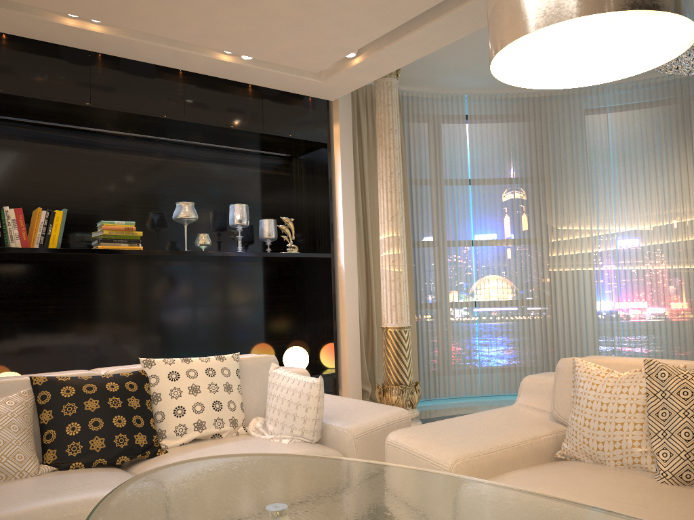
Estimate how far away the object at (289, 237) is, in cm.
479.4
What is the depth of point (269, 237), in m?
4.891
